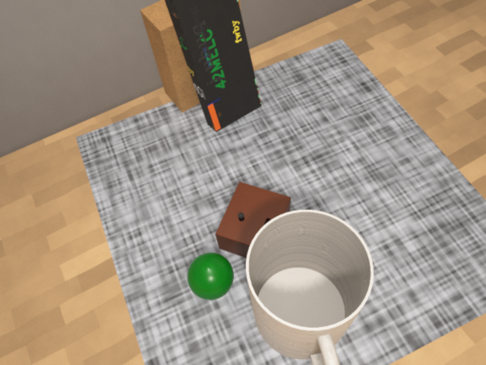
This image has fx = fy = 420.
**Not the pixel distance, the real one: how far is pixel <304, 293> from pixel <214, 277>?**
8.8 cm

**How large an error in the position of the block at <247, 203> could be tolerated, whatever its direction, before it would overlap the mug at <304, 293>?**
0.8 cm

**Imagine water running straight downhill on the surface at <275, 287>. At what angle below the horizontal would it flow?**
0°

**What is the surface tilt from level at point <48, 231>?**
0°

